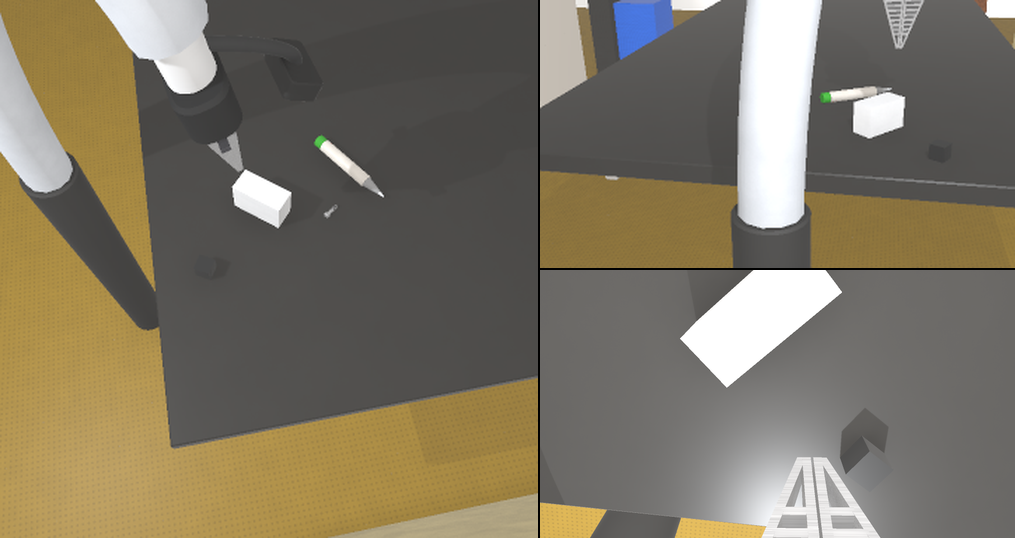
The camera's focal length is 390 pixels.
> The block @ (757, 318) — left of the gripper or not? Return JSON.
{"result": true}
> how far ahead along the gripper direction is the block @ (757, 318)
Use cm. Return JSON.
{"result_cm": 9.5}
